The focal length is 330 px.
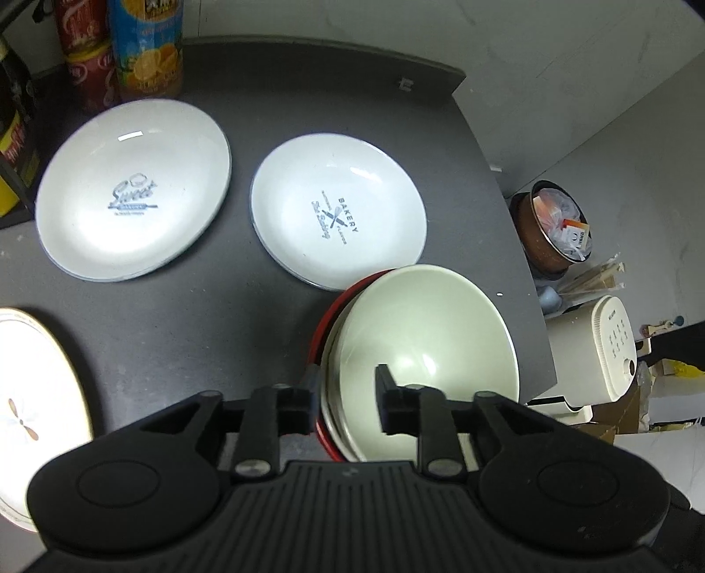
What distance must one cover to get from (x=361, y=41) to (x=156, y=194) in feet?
1.100

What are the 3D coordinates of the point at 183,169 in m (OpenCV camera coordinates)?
(-0.157, -0.118, 0.268)

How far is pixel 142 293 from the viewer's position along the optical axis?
0.239 meters

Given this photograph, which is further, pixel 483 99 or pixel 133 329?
pixel 483 99

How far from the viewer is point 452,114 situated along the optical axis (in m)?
0.442

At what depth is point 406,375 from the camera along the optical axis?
0.248m

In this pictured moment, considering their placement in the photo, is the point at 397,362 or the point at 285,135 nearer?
the point at 397,362

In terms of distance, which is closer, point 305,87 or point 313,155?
point 313,155

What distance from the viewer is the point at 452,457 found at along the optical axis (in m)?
0.063

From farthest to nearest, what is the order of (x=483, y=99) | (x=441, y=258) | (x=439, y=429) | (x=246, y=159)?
(x=483, y=99)
(x=441, y=258)
(x=246, y=159)
(x=439, y=429)

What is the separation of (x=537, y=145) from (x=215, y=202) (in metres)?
0.803

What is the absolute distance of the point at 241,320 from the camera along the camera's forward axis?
0.261 m

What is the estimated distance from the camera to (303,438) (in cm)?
24.9

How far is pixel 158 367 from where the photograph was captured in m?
0.228

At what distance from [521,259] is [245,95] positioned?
40.6 centimetres

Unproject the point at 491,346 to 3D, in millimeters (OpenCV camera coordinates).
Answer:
(104, 39, 223)

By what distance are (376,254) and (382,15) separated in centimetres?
32.5

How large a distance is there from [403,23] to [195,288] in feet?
1.378

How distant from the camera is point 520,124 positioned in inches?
23.33

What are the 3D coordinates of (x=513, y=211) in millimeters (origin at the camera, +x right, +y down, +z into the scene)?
(402, -200, 719)

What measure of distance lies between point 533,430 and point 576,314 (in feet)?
1.911

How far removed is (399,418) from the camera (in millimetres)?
103

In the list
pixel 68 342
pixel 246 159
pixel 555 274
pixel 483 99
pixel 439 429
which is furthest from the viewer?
pixel 555 274
